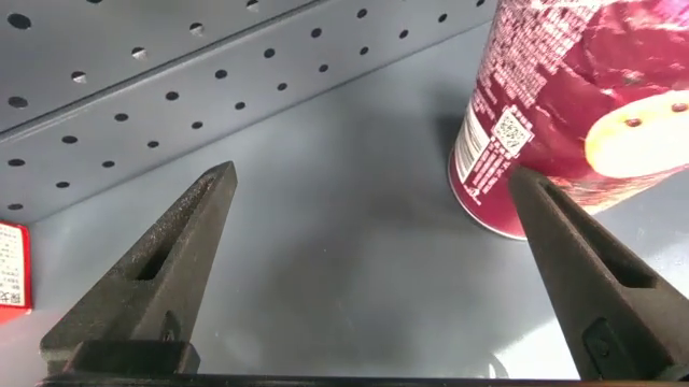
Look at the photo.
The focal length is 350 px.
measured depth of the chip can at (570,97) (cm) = 9
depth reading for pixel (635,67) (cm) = 7
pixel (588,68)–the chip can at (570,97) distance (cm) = 1
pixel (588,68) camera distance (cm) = 8
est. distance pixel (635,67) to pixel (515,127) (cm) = 4
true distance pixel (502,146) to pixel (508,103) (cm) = 2
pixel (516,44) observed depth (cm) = 10
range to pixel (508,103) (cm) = 11
